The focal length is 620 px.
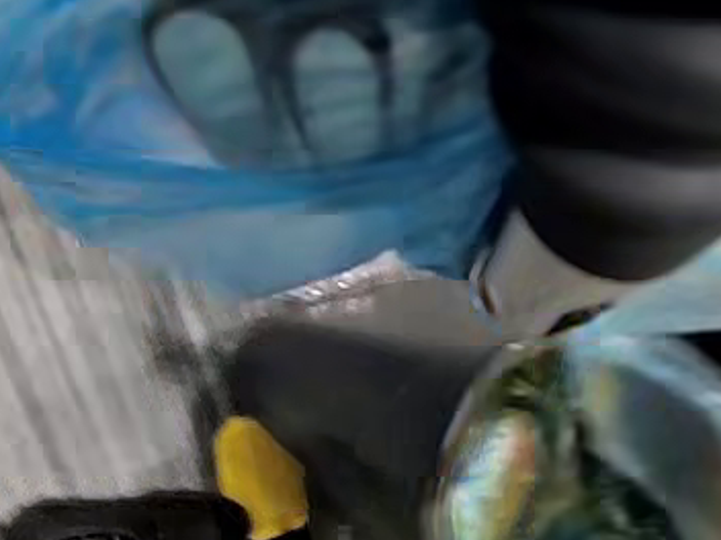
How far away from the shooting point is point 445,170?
0.097 meters

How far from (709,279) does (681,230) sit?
2.25 inches

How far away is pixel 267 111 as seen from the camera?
10.3 centimetres

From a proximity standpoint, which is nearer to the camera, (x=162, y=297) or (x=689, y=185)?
(x=689, y=185)

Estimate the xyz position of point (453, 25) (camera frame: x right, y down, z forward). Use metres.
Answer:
(0.012, -0.032, 0.081)

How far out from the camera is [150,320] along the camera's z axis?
58.6 cm

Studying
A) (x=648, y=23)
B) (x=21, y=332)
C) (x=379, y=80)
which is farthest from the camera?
(x=21, y=332)

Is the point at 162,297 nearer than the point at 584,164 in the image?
No

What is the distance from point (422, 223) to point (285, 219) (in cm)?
2.7

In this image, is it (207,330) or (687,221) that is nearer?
(687,221)

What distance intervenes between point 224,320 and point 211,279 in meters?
0.489

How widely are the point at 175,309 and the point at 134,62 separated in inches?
20.01

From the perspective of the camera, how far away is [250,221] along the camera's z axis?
0.120m

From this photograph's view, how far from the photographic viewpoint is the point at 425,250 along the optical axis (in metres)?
0.110

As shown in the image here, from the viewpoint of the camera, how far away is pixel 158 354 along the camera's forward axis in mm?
589

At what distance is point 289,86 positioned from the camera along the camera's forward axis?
0.321 ft

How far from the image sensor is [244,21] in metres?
0.092

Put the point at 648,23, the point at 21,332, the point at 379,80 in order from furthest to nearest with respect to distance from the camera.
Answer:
the point at 21,332
the point at 379,80
the point at 648,23

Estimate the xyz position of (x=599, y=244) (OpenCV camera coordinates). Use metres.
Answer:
(0.028, -0.003, 0.070)

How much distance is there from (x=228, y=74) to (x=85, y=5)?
45 mm

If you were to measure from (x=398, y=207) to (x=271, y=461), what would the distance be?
47.5 cm

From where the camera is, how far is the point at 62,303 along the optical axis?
1.838 feet

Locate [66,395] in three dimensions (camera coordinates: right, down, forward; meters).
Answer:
(-0.249, 0.108, 0.563)
